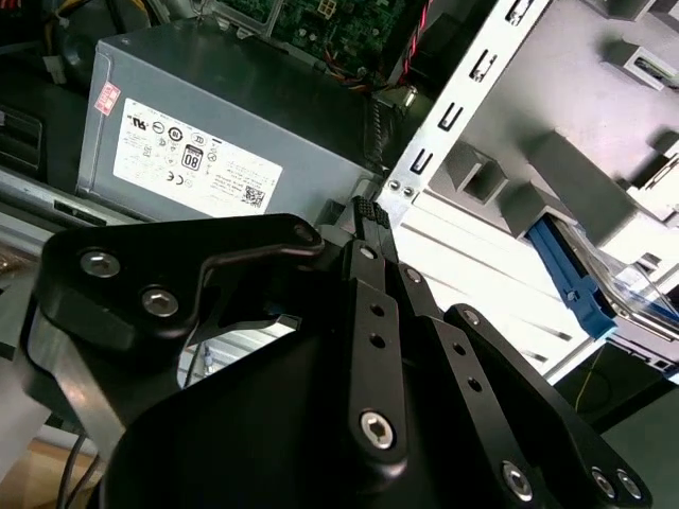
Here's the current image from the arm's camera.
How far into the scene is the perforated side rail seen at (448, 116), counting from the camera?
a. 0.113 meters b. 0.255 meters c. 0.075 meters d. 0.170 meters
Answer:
d. 0.170 meters
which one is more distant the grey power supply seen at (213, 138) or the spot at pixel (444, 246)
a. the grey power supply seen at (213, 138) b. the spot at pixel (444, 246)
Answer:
b. the spot at pixel (444, 246)
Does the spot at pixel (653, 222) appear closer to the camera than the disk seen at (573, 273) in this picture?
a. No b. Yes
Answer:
b. Yes
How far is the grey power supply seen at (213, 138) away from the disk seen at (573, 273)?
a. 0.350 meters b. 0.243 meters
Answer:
b. 0.243 meters
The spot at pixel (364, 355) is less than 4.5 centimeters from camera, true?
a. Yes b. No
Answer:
b. No
